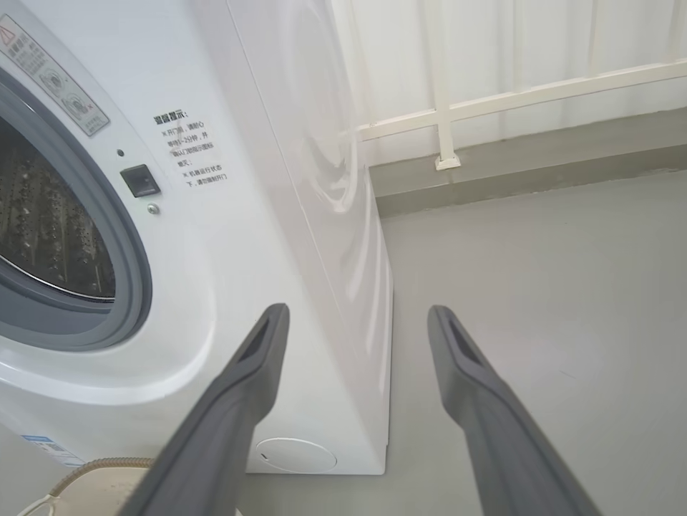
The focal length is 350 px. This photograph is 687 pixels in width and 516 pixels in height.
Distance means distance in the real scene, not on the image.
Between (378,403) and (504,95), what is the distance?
0.845m

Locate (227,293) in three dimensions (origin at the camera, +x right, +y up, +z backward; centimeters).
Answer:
(-9.3, -2.9, -28.3)

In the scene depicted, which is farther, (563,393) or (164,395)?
(563,393)

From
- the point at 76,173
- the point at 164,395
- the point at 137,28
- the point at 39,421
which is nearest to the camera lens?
the point at 137,28

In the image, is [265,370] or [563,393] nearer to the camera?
[265,370]

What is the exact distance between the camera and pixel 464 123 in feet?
3.521

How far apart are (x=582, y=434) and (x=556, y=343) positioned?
156mm

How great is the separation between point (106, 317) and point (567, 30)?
111.7 cm

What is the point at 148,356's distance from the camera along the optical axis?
15.36 inches

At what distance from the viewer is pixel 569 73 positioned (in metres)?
0.891

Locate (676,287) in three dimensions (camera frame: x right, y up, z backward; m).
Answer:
(0.583, -0.051, -0.593)

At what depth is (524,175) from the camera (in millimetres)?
962

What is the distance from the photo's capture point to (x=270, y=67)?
251 millimetres

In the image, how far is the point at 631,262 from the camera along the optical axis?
26.25 inches

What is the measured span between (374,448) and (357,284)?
19.6 centimetres

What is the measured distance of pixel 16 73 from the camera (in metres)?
0.215

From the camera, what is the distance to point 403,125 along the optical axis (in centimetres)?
95.8

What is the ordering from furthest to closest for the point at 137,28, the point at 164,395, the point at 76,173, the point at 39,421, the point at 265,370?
the point at 39,421 → the point at 164,395 → the point at 76,173 → the point at 137,28 → the point at 265,370

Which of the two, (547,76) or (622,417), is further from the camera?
(547,76)

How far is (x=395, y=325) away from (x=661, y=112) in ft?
3.393

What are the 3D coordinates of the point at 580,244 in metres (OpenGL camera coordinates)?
(0.511, 0.028, -0.747)

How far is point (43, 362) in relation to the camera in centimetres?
41.8

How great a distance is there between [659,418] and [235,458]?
598mm
